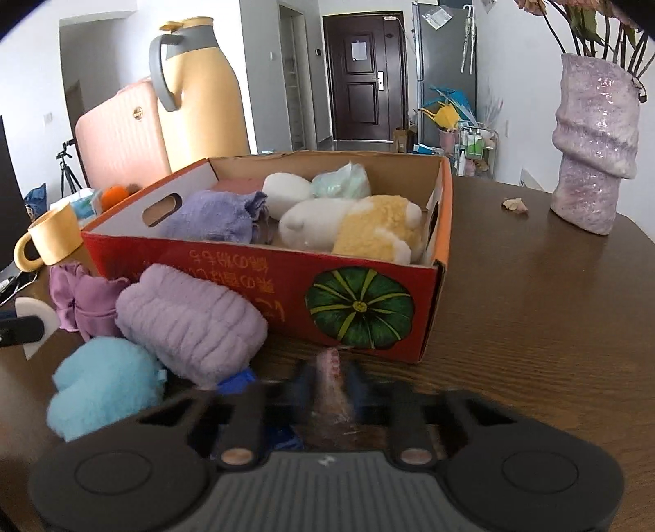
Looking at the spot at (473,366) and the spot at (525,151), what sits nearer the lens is the spot at (473,366).
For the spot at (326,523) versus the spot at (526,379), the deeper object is the spot at (526,379).
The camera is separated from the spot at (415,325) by 15.0 centimetres.
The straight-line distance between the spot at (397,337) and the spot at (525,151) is 138.7 centimetres.
